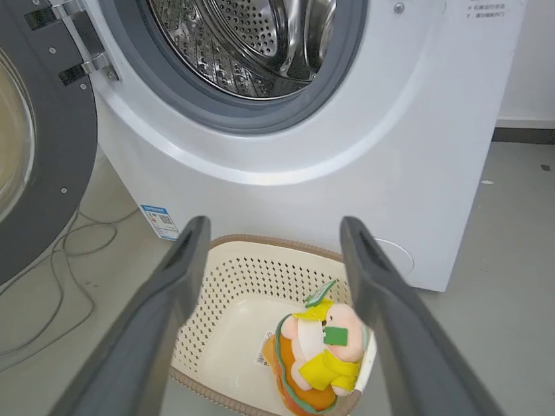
farther from camera: point (249,342) or point (454,0)? Answer: Depth comparison of point (249,342) and point (454,0): the farther is point (249,342).
Camera distance of point (56,77) in inches? Answer: From where the picture was taken, point (56,77) is about 16.3 inches away.
is point (80,9) nearer to camera compared to point (463,277) Answer: Yes.
Please compute the straight-line distance between point (508,143) and point (409,31). (Unit: inches) Answer: A straight line from point (508,143) to point (409,31) would be 27.9 inches long.
Tell me the distance between the camera and point (409,31). (Unit: inches) Answer: From the lens, point (409,31) is about 12.5 inches away.
So is point (508,143) further from the camera than 10 inches, would you say? Answer: Yes.
